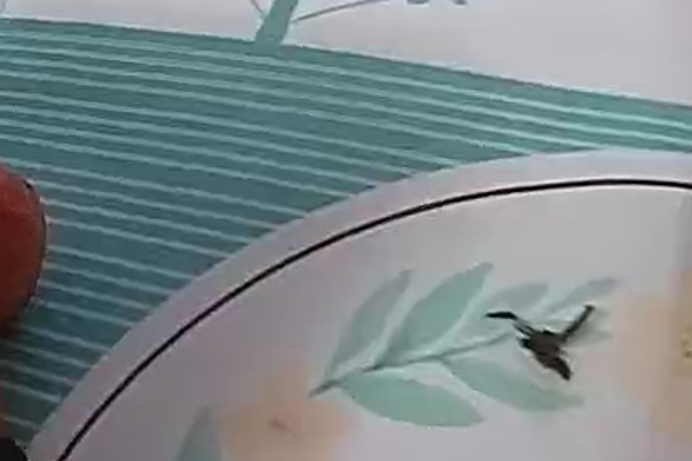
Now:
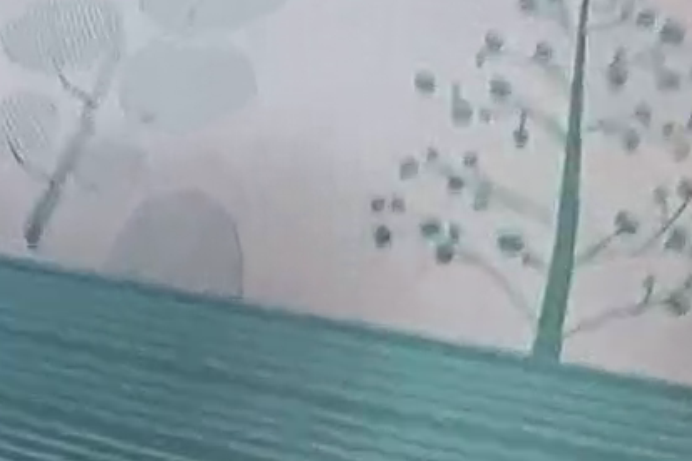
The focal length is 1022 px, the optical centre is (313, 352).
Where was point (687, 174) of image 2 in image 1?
out of view
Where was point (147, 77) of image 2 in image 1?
out of view
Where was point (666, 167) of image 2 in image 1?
out of view
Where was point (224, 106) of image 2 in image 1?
out of view
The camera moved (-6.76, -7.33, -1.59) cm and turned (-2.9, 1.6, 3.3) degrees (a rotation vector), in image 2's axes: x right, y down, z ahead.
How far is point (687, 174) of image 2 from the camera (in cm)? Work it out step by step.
Match in image 1: out of view, so can't triangulate
Estimated depth ~ 22.4 cm
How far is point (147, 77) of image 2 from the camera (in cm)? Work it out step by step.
Match in image 1: out of view, so can't triangulate
Estimated depth ~ 26.5 cm
